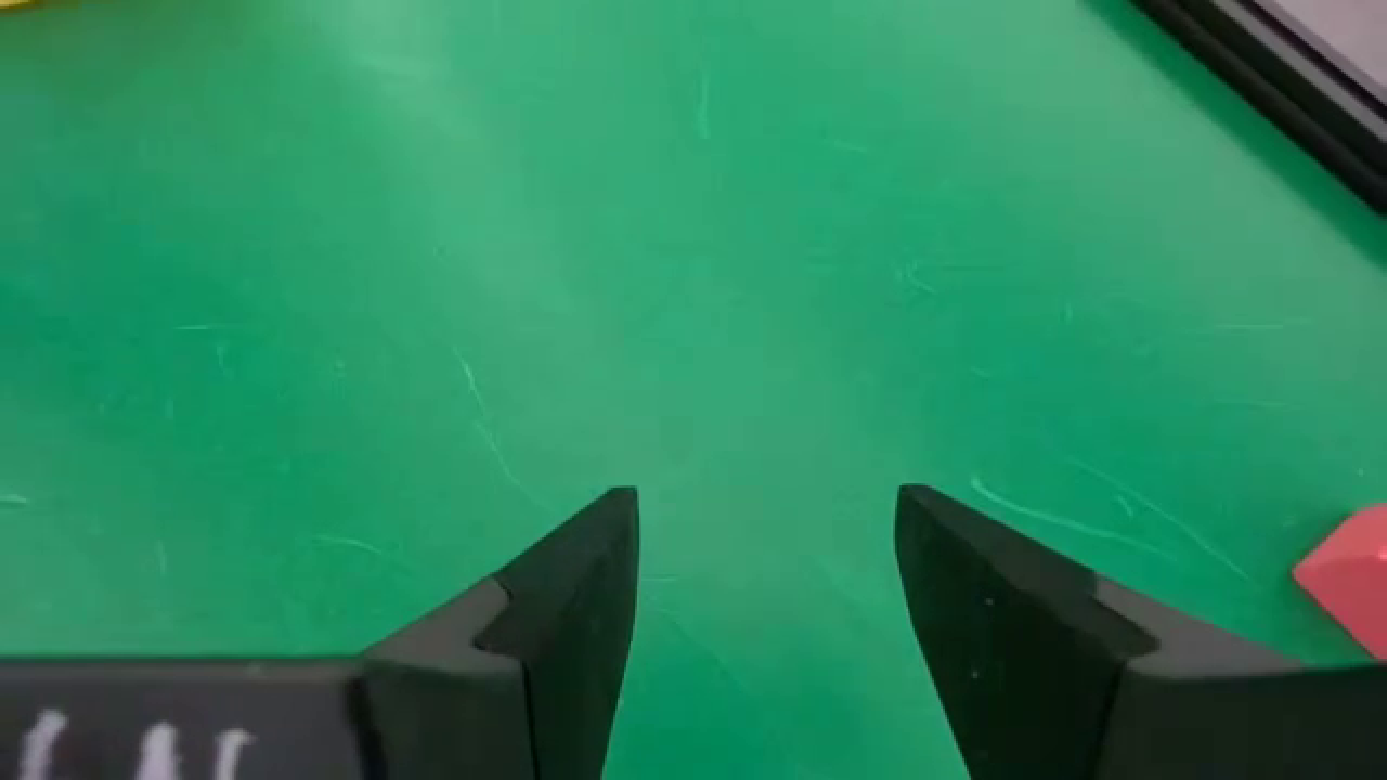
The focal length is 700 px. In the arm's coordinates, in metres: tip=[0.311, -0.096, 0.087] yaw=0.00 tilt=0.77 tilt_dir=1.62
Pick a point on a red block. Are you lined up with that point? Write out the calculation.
Red block: at (1340, 573)
Where the gripper would land if lowered straight down: (749, 596)
Gap right in the picture ≈ 0.154 m
Gap up in the picture ≈ 0.005 m
Picture right, in the arm's axes = (cos(yaw), sin(yaw)) = (cos(0.00), sin(0.00)) = (1.000, 0.000)
Picture up, in the arm's axes = (-sin(yaw), cos(yaw)) = (0.000, 1.000)
Move = gap right × picture right + gap up × picture up = 0.154 × (1.000, 0.000) + 0.005 × (0.000, 1.000) = (0.154, 0.005) m
Goal = tip + move = (0.311, -0.096) + (0.154, 0.005) = (0.465, -0.091) m
Length of the move = √(0.154² + 0.005²) = 0.154 m
Lined up (within 0.02 m)? 0.154 ≥ 0.02, so no
